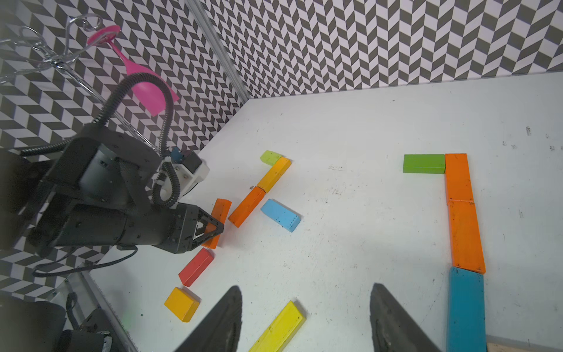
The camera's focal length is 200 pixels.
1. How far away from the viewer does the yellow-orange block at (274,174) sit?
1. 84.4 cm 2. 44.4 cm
2
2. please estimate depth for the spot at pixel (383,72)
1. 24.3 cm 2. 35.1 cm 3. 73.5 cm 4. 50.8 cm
4
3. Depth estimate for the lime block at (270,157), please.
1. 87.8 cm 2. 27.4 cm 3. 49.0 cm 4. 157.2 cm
3
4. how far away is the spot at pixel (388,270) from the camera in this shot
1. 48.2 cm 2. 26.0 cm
2
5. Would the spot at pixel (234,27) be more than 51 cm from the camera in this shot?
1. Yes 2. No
1
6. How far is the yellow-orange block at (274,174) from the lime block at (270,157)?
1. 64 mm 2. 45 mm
1
